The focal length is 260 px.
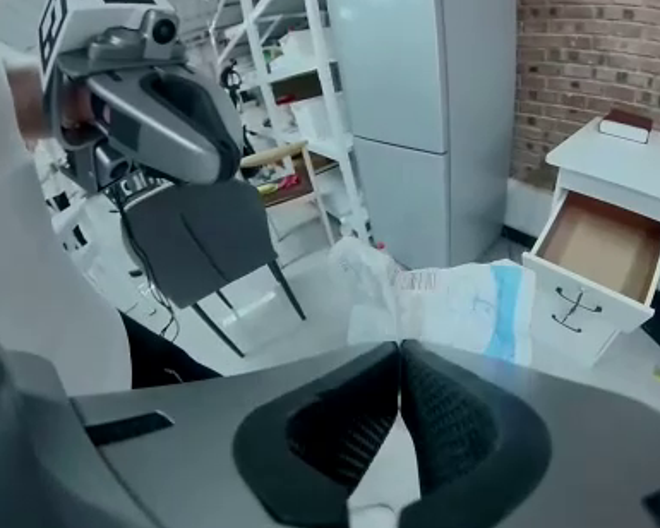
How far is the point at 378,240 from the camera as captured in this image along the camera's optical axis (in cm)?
142.2

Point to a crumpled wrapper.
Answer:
(446, 295)

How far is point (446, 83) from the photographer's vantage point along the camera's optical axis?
1.866 ft

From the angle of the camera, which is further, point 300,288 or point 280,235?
point 280,235

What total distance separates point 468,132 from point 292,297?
3.194 ft

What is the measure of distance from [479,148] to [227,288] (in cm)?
154.8

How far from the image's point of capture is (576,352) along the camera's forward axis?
67.9cm

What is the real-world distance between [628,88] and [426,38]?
801 millimetres

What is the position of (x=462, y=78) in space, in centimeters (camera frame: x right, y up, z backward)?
(37.6, 55.7, -58.3)

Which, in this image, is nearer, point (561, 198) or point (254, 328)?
point (561, 198)

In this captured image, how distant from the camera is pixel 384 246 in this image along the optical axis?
1376mm

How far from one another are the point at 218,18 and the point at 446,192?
3235 mm

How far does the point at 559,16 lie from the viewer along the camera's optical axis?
440mm

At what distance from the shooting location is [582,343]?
0.641m

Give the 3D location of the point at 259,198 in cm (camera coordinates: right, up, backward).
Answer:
(-23.1, 20.5, -83.5)

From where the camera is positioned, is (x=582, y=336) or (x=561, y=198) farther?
(x=582, y=336)

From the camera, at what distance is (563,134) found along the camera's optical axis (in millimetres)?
717

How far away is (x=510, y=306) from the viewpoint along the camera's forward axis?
0.111 meters
